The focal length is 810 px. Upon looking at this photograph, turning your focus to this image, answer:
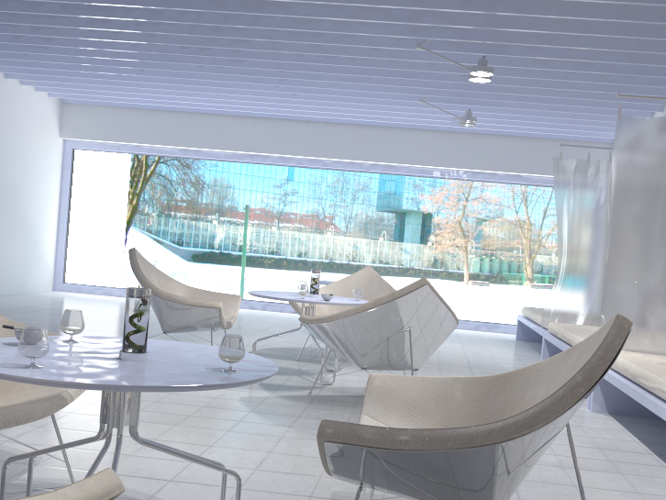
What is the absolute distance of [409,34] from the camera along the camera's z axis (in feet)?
19.6

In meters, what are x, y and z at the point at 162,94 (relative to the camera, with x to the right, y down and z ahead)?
(-1.94, -1.78, 9.44)

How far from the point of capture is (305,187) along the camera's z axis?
39.8 ft

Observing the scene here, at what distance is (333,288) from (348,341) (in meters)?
2.19

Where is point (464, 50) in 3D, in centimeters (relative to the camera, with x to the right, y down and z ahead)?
(101, -153, 628)

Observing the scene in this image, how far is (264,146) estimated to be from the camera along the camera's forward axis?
34.1ft

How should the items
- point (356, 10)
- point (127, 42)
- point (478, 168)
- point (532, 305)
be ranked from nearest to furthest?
point (356, 10) → point (127, 42) → point (478, 168) → point (532, 305)

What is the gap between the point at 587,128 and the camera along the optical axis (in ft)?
30.3

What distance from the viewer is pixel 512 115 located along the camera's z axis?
898 centimetres

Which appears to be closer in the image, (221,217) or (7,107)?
(7,107)

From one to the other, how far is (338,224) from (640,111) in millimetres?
5052

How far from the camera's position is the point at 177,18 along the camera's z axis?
6.18 meters

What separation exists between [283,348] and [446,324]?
2547 mm

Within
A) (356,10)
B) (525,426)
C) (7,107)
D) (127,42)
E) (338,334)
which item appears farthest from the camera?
(7,107)

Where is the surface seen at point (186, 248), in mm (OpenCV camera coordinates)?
(-2202, -24, 12336)

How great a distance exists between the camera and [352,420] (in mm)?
4134

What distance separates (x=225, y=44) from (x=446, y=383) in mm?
4920

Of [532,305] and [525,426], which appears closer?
[525,426]

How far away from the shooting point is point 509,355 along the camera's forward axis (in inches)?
304

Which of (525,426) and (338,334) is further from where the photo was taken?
(338,334)

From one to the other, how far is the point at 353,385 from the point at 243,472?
2.24 meters

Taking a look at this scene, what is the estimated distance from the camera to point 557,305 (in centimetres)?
720

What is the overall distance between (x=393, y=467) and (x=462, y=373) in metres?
4.45
